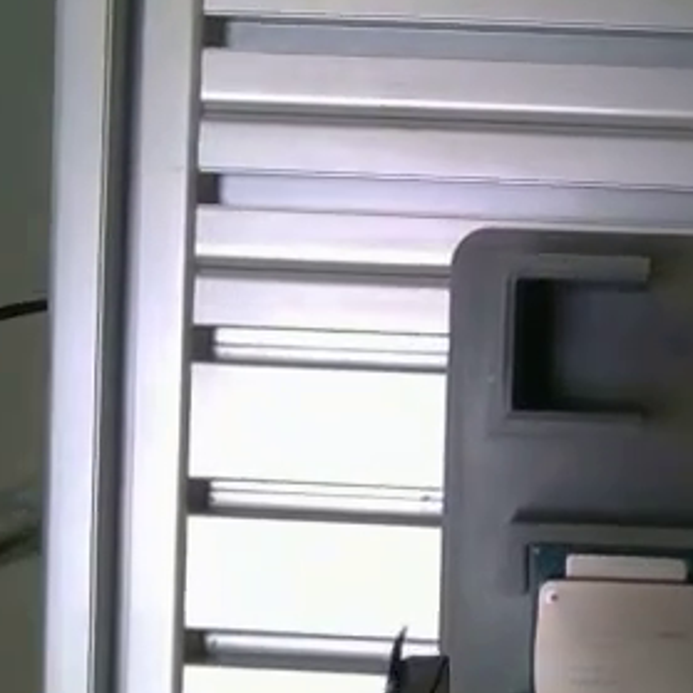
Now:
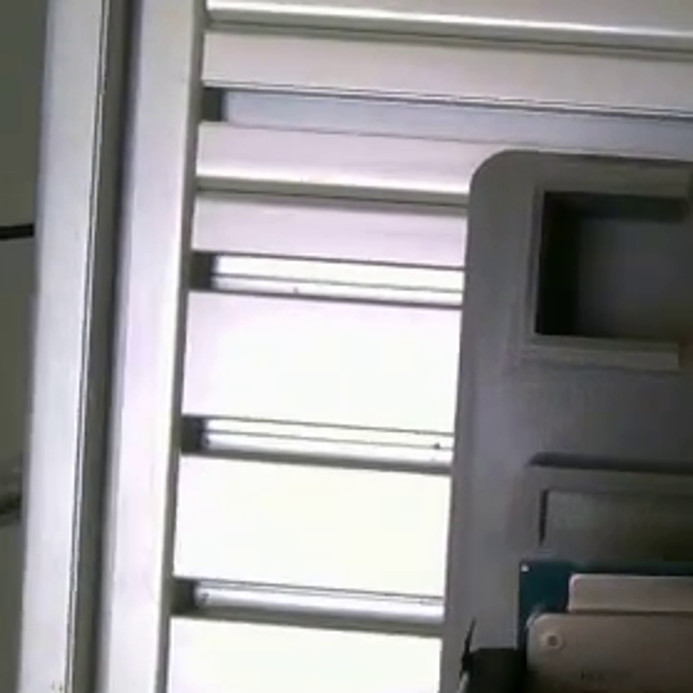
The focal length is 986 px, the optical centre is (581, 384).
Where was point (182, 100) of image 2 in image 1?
[180, 188]
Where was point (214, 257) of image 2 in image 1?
[215, 329]
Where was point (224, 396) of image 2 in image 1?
[228, 459]
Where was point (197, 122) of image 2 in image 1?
[195, 206]
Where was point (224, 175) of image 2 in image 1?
[222, 254]
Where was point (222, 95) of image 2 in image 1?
[218, 179]
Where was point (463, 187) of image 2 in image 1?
[448, 261]
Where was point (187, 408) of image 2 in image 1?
[193, 471]
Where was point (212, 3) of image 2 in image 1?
[206, 95]
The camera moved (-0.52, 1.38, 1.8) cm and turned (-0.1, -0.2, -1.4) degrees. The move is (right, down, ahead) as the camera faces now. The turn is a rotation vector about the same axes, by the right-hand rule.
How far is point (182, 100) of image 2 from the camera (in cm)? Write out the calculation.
Same point in image 1: (180, 188)
Lens distortion: small
Corrected for the turn = (180, 188) rotated by (0.1, 0.2, 1.4) degrees = (189, 177)
Disparity in y = 177 − 100 = 77 px
Pixels from centre = 177 − 384 = -207 px
Depth = (focal length × move down − pixels from centre × move ahead) / disparity = (986 × 1.38 − (-207) × 1.8) / 77 = (1360.68 − (-372.6)) / 77 = 1733.28 / 77 = 22.5 cm
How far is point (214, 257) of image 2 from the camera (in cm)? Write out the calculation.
Same point in image 1: (215, 329)
Lens distortion: small
Corrected for the turn = (215, 329) rotated by (0.1, 0.2, 1.4) degrees = (220, 318)
Disparity in y = 318 − 257 = 61 px
Pixels from centre = 318 − 384 = -66 px
Depth = (focal length × move down − pixels from centre × move ahead) / disparity = (986 × 1.38 − (-66) × 1.8) / 61 = (1360.68 − (-118.8)) / 61 = 1479.48 / 61 = 24.3 cm
